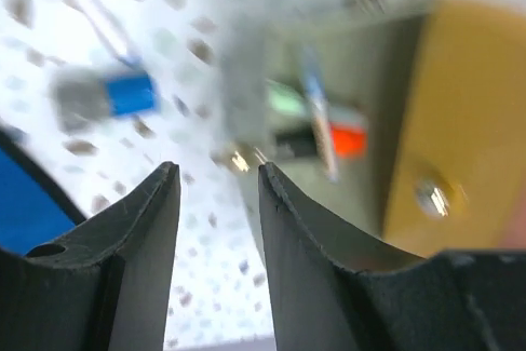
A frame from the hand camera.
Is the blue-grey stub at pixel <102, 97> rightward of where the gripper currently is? no
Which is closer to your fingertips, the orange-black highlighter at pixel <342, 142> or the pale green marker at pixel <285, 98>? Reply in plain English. The pale green marker sits closer.
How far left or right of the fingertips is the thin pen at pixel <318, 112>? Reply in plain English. About 70 millimetres to the right.
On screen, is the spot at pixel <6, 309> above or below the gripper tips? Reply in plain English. In the picture, the spot at pixel <6, 309> is below the gripper tips.
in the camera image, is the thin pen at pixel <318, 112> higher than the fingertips Yes.
